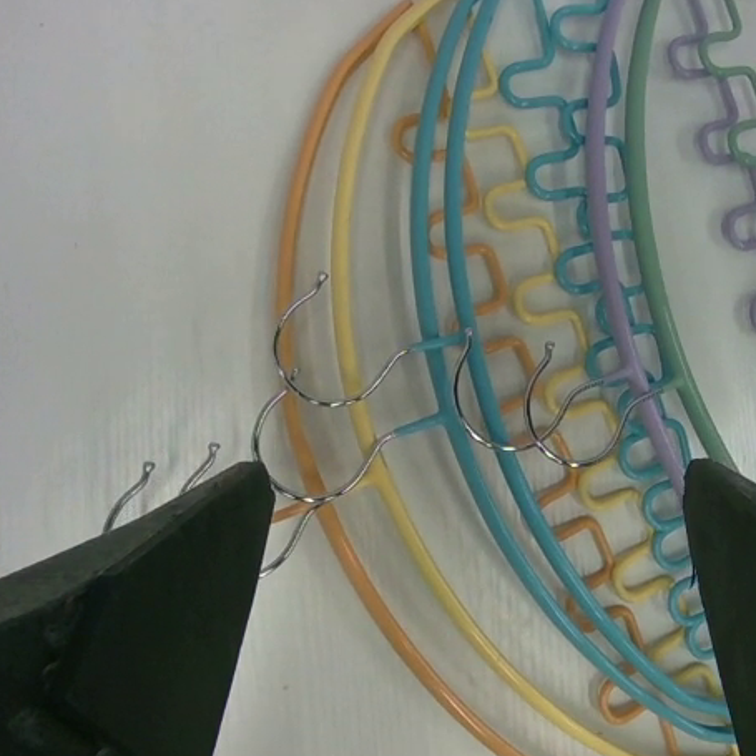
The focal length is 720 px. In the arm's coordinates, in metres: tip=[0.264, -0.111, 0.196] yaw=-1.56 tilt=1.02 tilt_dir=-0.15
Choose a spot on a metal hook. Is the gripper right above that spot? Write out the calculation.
Metal hook: pixel (289, 374)
Where the gripper would land: (386, 470)
Gap right in the image ~ -0.041 m
Gap up in the image ~ 0.041 m
Image right, in the arm's axes = (cos(yaw), sin(yaw)) = (cos(-1.56), sin(-1.56)) = (0.011, -1.000)
Image up, in the arm's axes = (-sin(yaw), cos(yaw)) = (1.000, 0.011)
Move = gap right * image right + gap up * image up = -0.041 * (0.011, -1.000) + 0.041 * (1.000, 0.011) = (0.041, 0.041) m
Target = tip + move = (0.264, -0.111) + (0.041, 0.041) = (0.305, -0.070) m
Length of the move = sqrt(0.041**2 + 0.041**2) = 0.058 m
Lined up (within 0.02 m)? 0.058 >= 0.02, so no
